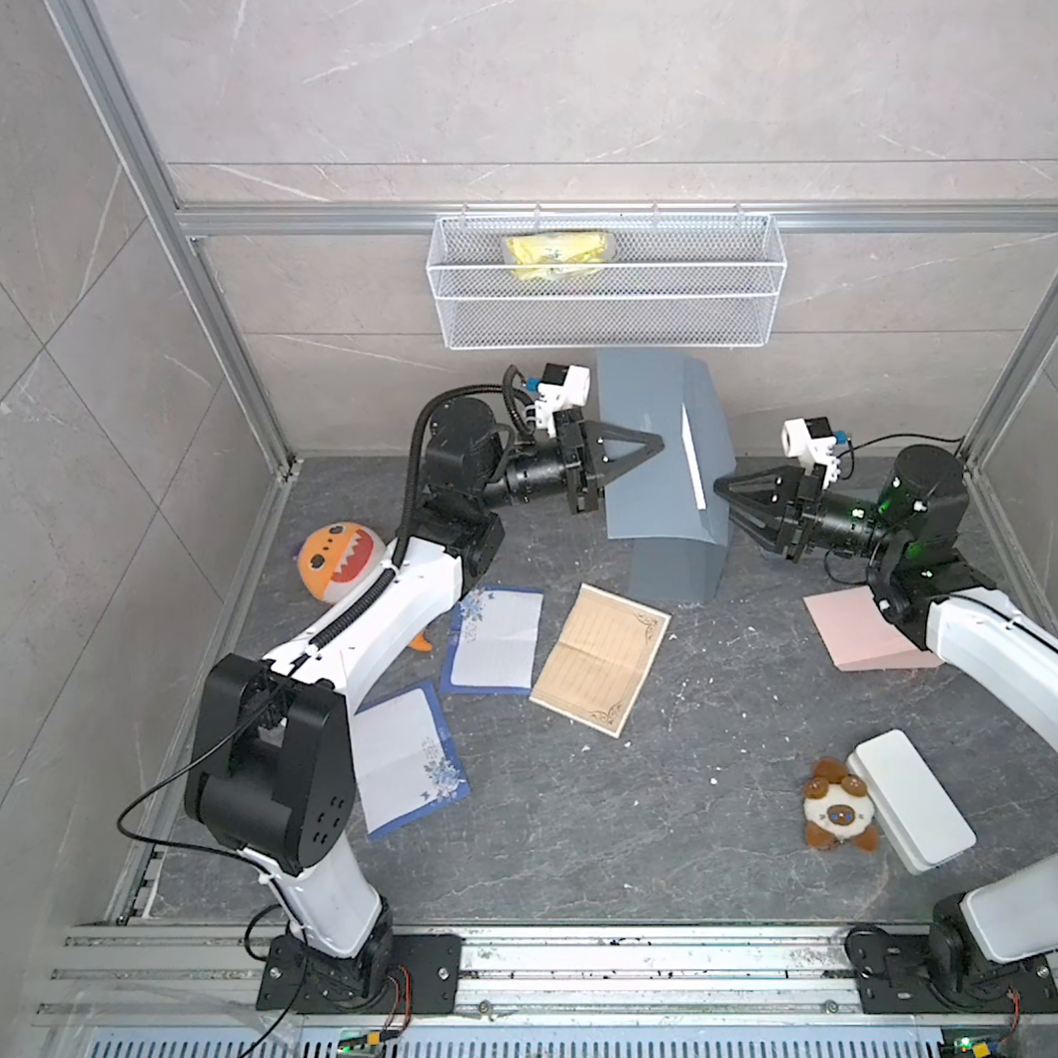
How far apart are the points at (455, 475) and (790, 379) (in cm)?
70.5
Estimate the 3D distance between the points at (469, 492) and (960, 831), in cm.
65.3
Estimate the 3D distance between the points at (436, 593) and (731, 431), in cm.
36.8
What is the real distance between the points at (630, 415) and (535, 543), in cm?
42.7
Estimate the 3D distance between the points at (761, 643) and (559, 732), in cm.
30.4
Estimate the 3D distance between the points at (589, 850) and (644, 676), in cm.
23.0
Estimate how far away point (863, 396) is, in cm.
117.3
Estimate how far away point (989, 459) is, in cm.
125.7
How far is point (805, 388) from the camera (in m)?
1.177
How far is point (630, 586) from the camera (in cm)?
106.3
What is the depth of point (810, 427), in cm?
76.1
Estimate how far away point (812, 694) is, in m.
0.954
